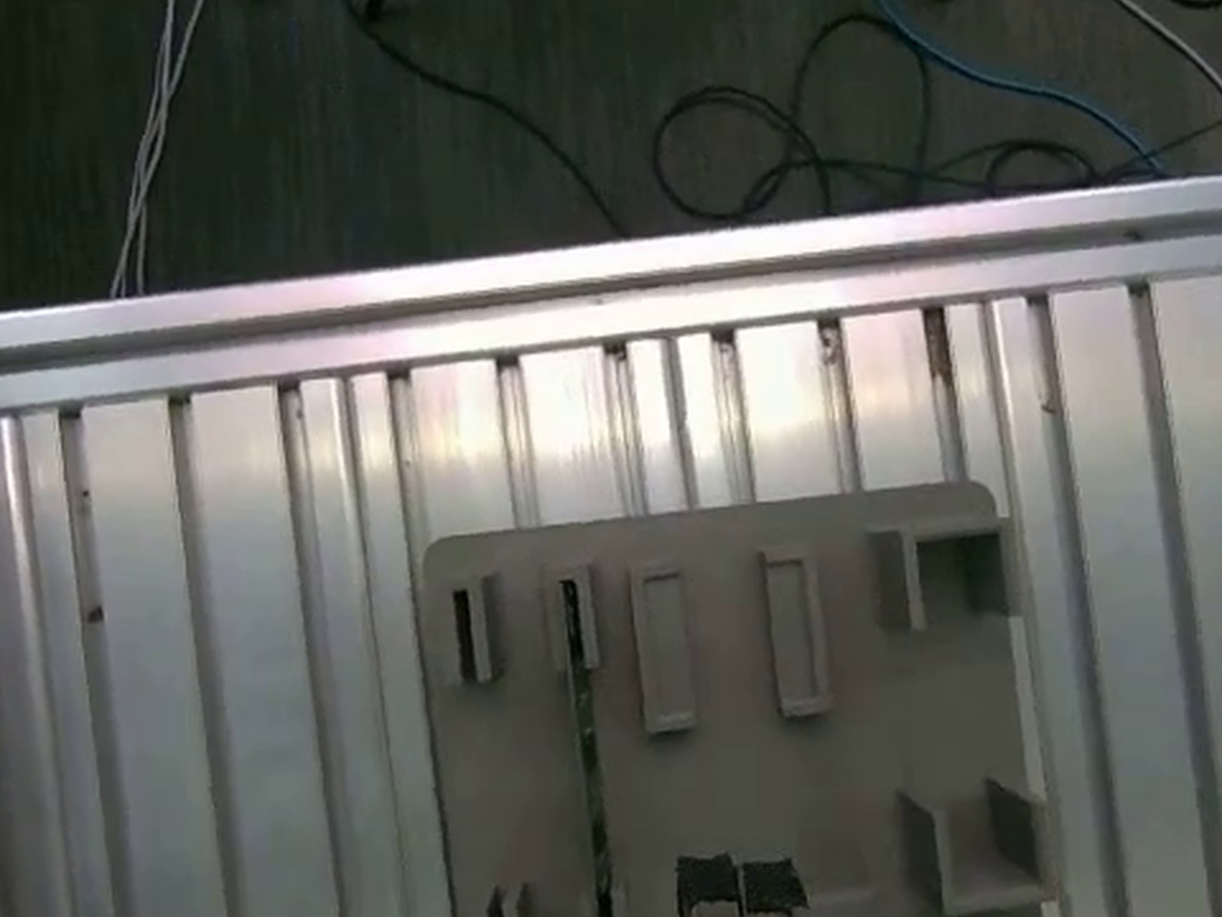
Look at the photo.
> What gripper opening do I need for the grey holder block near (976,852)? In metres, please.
0.051 metres
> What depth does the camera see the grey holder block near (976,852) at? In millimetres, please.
355 millimetres
